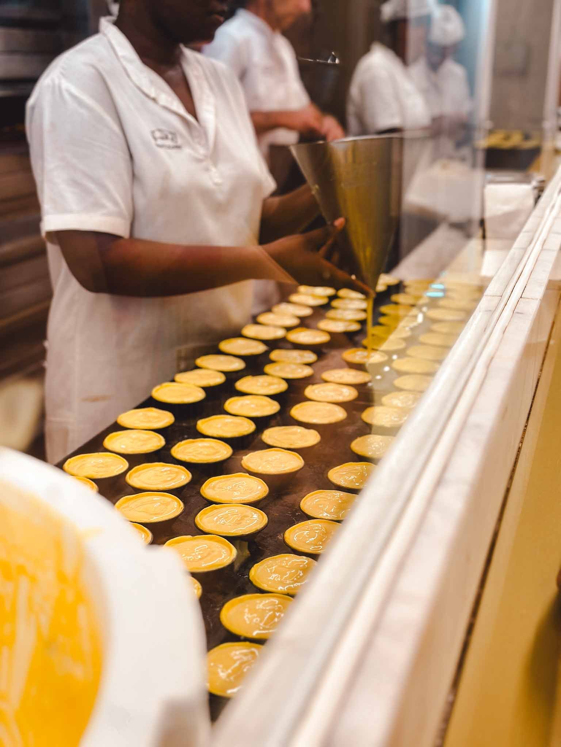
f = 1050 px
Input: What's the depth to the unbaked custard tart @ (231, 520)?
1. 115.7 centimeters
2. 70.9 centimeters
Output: 1.
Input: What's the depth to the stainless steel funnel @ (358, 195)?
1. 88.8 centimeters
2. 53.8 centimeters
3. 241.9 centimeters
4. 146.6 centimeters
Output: 4.
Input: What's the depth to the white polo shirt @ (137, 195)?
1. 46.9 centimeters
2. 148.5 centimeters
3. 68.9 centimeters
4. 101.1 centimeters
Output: 2.
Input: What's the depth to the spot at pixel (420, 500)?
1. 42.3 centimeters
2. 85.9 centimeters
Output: 2.
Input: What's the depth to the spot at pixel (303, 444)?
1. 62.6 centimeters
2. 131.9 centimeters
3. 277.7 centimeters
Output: 2.
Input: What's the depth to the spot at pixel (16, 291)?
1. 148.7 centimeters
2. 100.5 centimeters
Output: 1.
